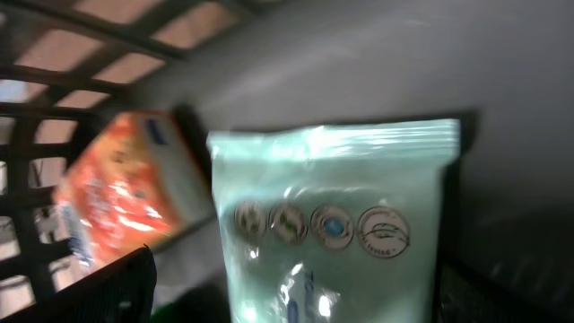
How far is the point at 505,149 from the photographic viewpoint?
8.9cm

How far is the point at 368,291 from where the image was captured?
92 millimetres

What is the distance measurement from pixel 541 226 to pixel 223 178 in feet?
0.35

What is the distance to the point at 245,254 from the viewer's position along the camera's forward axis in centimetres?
10.9

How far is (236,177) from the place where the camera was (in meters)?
0.12

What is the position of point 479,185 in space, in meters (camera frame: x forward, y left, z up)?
(0.092, -0.061, -0.008)

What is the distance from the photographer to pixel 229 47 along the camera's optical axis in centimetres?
12.5

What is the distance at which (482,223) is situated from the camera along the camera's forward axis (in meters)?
0.09

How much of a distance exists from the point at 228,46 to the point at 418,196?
9.7 cm

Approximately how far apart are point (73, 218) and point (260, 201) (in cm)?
10.9

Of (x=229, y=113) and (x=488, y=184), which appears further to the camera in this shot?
(x=229, y=113)

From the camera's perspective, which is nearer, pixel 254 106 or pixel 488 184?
pixel 488 184

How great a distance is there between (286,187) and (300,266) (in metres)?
0.03

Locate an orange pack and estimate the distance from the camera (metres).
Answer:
(126, 187), 0.128 metres

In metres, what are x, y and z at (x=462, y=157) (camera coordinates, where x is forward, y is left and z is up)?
(0.094, -0.056, 0.001)

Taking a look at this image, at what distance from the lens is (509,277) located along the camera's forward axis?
9.2cm

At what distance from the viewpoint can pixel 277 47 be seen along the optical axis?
0.12 metres

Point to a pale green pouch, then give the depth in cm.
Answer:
(332,215), 9.6 cm
